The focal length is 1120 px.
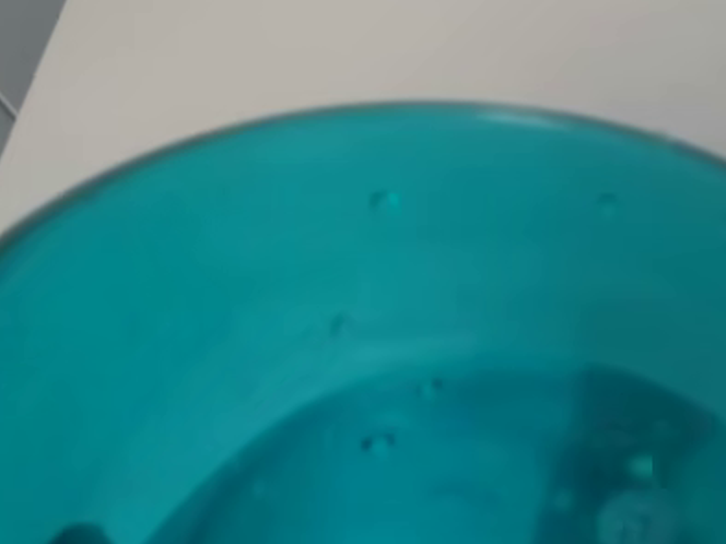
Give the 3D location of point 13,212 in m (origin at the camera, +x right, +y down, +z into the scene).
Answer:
(-0.127, -0.022, 0.410)

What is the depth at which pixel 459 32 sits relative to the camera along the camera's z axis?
374 mm

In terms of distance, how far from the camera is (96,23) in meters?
0.47

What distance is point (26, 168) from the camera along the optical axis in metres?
0.42

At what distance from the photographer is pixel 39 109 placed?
44.7 cm

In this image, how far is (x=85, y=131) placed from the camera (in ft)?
1.39

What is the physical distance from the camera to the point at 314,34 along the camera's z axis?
0.41 metres

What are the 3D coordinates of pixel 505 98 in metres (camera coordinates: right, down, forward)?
(0.044, -0.053, 0.345)

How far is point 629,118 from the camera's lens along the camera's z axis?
12.58 inches

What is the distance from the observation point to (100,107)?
1.413 feet

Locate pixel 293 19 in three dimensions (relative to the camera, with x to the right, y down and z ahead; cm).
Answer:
(-2.6, -9.4, 41.7)

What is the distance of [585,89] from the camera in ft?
1.10

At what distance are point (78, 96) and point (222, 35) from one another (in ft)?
0.21
